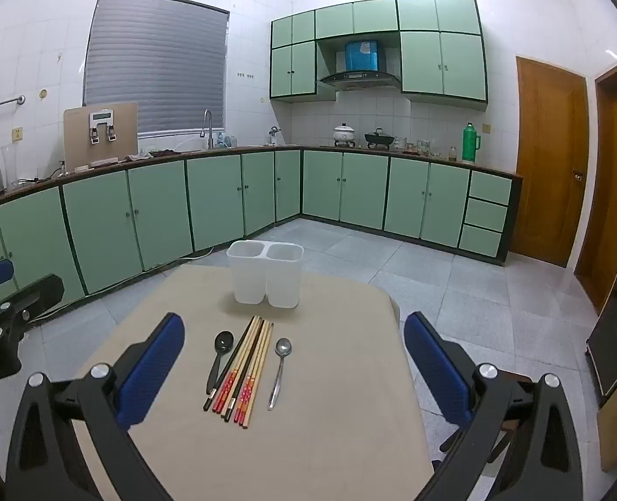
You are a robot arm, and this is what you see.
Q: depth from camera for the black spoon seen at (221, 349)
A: ~0.43 meters
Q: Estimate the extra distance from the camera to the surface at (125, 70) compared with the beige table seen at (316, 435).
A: ~1.06 meters
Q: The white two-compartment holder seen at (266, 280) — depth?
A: ~0.55 meters
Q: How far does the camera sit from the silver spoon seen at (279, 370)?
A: ~0.40 meters
